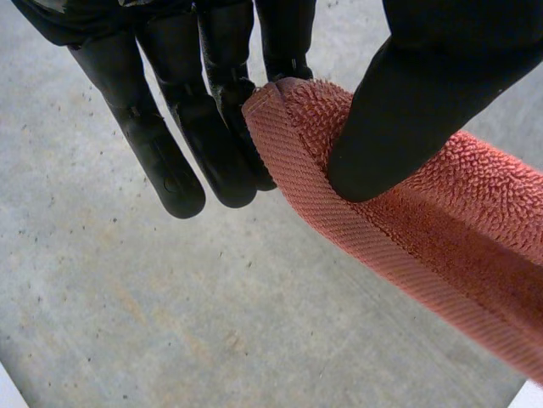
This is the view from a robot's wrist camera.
Input: please estimate depth for the spot at pixel (247, 256)
A. 217.6 cm B. 65.1 cm C. 119.1 cm
Output: B
Input: Can you estimate how far the spot at pixel (511, 100) is from the spot at pixel (247, 256)?
A. 16.6 cm B. 146.8 cm C. 34.4 cm D. 71.0 cm
Output: D
Input: Estimate depth: the spot at pixel (140, 348).
A. 36.8 cm B. 22.6 cm C. 96.8 cm D. 59.7 cm
Output: D
Input: Quick sanity check: the spot at pixel (86, 147) more than 140 cm out from the camera?
A. No B. Yes
Output: A
Input: Tell me the distance from the camera to the spot at pixel (108, 332).
A. 60.4 cm B. 131.5 cm C. 194.0 cm D. 89.2 cm
Output: A
Input: Compare the depth of the spot at pixel (169, 347) and the spot at pixel (511, 100). Which is farther?
A. the spot at pixel (511, 100) B. the spot at pixel (169, 347)
Output: A
